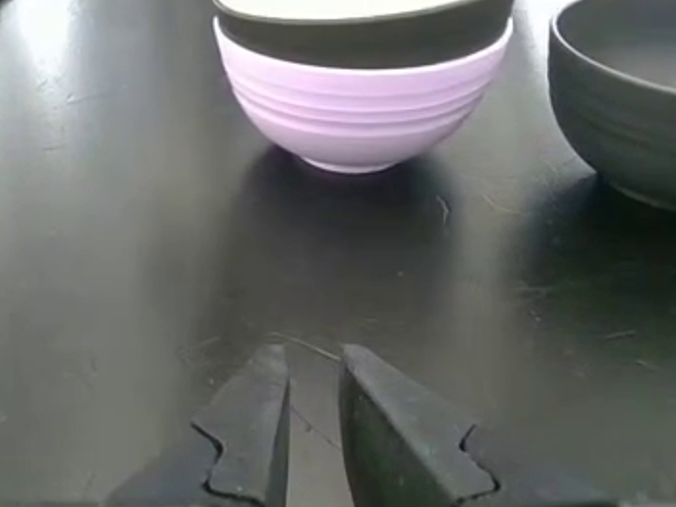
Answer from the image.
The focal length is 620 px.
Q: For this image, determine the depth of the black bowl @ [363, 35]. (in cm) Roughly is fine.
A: Around 25 cm
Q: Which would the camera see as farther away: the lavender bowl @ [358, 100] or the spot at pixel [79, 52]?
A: The spot at pixel [79, 52]
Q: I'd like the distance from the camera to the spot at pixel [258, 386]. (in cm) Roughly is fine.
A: Around 9 cm
